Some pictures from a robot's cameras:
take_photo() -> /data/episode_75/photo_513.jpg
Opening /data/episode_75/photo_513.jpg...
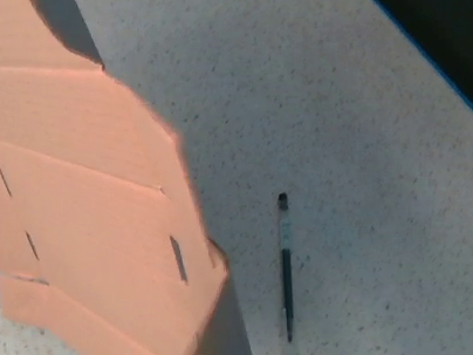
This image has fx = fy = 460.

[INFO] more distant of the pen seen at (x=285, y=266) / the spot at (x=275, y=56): spot at (x=275, y=56)
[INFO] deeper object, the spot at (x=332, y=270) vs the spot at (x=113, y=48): spot at (x=113, y=48)
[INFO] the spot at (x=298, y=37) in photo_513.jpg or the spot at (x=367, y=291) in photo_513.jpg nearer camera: spot at (x=367, y=291) in photo_513.jpg
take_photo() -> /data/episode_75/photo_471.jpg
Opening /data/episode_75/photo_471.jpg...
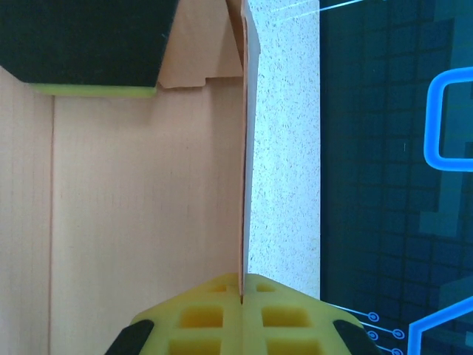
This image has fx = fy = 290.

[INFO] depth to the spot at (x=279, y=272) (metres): 0.366
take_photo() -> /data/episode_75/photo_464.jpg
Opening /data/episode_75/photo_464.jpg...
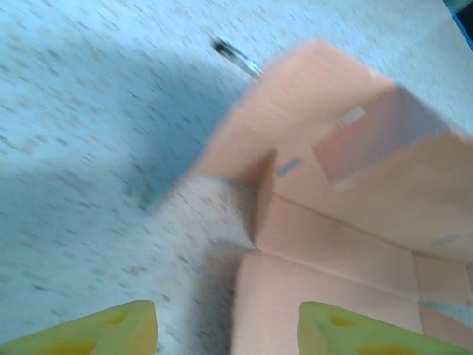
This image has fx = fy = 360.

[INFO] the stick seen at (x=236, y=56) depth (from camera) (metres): 0.264
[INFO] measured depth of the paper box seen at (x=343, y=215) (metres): 0.243
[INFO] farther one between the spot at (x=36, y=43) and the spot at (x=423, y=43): spot at (x=423, y=43)
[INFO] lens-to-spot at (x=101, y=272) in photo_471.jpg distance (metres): 0.151
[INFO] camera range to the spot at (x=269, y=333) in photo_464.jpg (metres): 0.187
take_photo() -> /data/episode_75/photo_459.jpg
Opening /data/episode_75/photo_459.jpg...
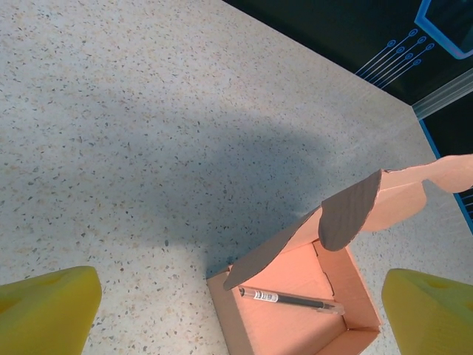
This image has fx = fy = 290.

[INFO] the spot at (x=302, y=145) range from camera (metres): 0.418
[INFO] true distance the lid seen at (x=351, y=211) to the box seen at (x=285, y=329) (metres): 0.190
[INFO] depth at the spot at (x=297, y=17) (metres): 0.545
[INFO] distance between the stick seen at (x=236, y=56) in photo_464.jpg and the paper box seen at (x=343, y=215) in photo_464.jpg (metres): 0.134
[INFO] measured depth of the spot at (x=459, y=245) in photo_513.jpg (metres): 0.439
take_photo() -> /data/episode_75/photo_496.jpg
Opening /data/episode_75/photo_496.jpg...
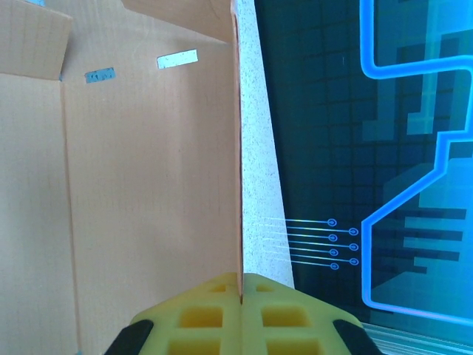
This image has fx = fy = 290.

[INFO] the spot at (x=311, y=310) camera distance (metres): 0.067
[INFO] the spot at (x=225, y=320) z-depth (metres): 0.064
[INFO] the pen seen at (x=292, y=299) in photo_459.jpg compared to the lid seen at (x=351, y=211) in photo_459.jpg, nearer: lid
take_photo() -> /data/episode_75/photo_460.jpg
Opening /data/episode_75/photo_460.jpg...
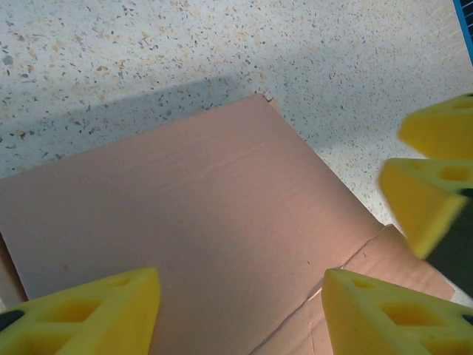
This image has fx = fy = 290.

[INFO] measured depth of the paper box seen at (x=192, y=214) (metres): 0.117
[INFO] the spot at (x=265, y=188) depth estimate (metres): 0.135
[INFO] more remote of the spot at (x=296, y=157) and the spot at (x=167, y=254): spot at (x=296, y=157)
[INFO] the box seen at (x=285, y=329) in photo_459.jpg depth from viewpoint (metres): 0.268
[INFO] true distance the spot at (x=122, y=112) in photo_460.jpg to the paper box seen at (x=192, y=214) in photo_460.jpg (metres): 0.092
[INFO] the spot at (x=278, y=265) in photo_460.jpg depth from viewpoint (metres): 0.117
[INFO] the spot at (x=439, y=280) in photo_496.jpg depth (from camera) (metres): 0.528
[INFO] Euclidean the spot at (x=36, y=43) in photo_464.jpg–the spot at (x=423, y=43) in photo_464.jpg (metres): 0.503
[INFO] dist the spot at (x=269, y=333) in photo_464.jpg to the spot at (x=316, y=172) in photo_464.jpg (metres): 0.090
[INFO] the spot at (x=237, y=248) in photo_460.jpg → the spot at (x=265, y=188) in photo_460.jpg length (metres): 0.033
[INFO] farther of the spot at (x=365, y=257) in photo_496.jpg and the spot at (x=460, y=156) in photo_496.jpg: spot at (x=365, y=257) in photo_496.jpg
